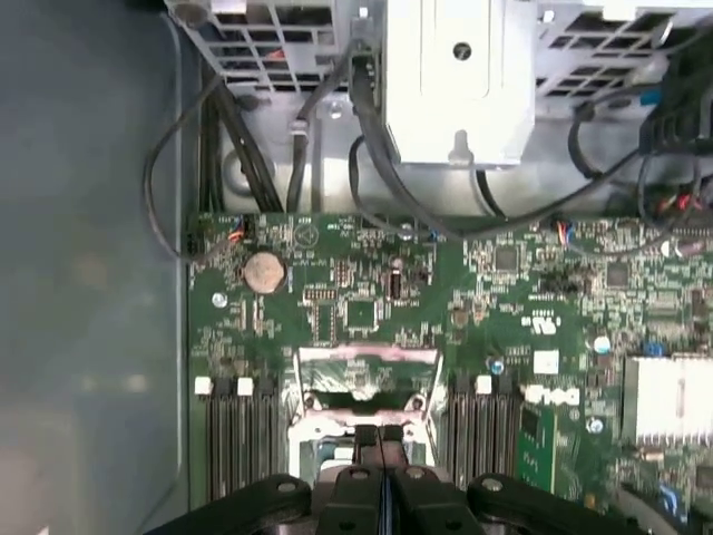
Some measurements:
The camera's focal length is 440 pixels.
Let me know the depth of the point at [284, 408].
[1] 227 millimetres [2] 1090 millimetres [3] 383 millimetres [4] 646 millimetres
[1]
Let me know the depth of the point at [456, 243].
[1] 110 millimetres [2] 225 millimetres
[2]
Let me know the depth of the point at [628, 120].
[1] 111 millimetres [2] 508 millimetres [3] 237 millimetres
[3]
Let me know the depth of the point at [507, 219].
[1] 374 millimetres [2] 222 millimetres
[2]
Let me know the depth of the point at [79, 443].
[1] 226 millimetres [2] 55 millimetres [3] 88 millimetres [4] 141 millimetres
[4]
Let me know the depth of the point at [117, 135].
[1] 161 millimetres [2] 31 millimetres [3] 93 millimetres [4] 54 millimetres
[1]
